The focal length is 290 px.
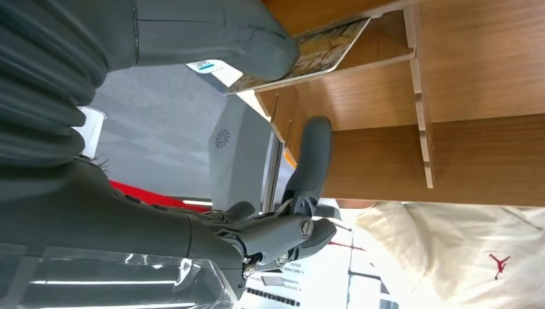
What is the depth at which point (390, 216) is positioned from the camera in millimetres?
617

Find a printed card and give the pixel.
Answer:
(312, 49)

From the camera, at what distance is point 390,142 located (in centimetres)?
23.5

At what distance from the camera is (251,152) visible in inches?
42.73

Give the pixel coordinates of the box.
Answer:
(471, 83)

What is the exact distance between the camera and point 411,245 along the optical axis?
0.61m

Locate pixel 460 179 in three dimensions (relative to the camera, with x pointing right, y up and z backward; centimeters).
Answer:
(13.3, -1.8, -19.9)

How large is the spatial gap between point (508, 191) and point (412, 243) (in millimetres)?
480

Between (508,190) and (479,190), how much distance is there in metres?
0.02

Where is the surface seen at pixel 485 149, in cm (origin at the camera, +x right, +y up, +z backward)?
(15.1, 0.4, -19.9)

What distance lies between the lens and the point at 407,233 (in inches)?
24.12

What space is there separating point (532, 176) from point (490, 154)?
0.03m

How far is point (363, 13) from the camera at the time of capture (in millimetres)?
135

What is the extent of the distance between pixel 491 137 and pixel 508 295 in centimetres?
55.8

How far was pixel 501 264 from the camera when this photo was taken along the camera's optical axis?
559mm

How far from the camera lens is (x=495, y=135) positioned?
0.20 metres
